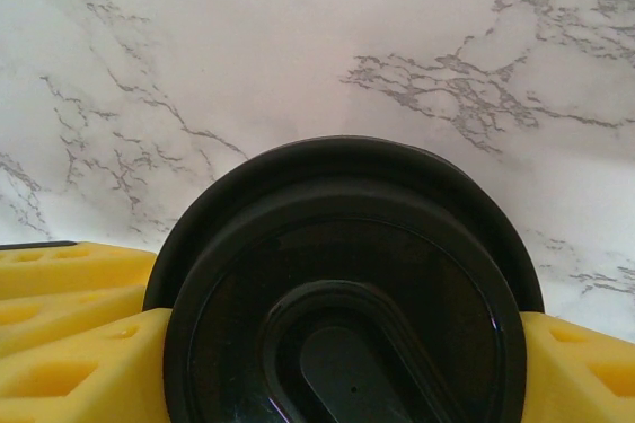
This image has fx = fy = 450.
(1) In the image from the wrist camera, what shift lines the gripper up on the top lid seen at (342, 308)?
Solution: 0.0 cm left and 1.3 cm up in the gripper's own frame.
